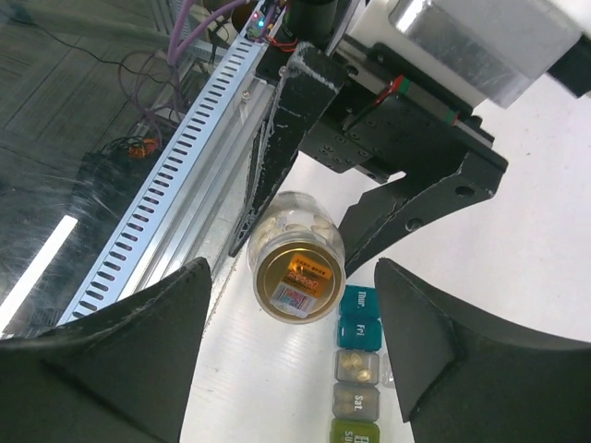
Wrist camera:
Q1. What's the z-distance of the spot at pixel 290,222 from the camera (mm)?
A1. The spot at pixel 290,222 sits about 171 mm away.

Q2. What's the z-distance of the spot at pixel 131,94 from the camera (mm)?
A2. The spot at pixel 131,94 sits about 424 mm away.

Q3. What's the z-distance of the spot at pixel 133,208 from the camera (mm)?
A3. The spot at pixel 133,208 sits about 373 mm away.

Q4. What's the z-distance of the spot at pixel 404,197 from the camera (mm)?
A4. The spot at pixel 404,197 sits about 172 mm away.

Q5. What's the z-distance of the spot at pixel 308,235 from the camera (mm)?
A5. The spot at pixel 308,235 sits about 152 mm away.

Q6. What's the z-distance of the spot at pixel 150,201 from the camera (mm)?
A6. The spot at pixel 150,201 sits about 377 mm away.

